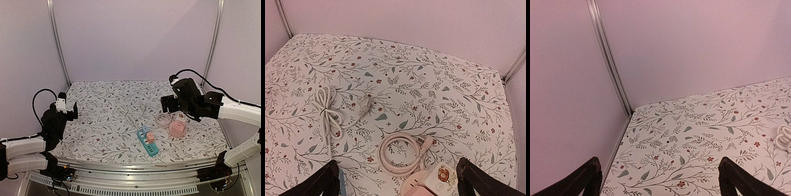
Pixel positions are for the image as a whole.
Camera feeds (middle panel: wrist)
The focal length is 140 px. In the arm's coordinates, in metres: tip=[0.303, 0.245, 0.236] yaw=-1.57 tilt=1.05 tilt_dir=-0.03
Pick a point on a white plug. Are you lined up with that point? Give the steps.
White plug: at (365, 105)
Where the gripper would land if lowered straight down: (392, 178)
Error right in the image ~ -0.070 m
Error up in the image ~ 0.177 m
Image right, in the arm's axes = (cos(yaw), sin(yaw)) = (cos(-1.57), sin(-1.57)) = (0.001, -1.000)
Image up, in the arm's axes = (-sin(yaw), cos(yaw)) = (1.000, 0.001)
Move = error right * image right + error up * image up = -0.070 * (0.001, -1.000) + 0.177 * (1.000, 0.001) = (0.177, 0.070) m
Target = tip + move = (0.303, 0.245) + (0.177, 0.070) = (0.480, 0.315) m
Length of the move = sqrt(0.177**2 + 0.070**2) = 0.190 m
Lined up (within 0.02 m)? 0.190 >= 0.02, so no
